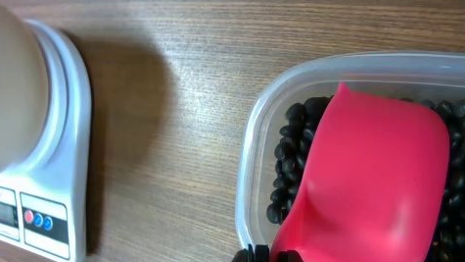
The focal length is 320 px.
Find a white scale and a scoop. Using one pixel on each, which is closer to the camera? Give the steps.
White scale: at (29, 199), depth ≈ 30.0 cm
Scoop: at (357, 227), depth ≈ 12.5 cm
Comparison: 12.5 < 30.0
Closer to the camera: scoop
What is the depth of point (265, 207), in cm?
16.8
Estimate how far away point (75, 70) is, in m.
0.272
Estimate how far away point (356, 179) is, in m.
0.126
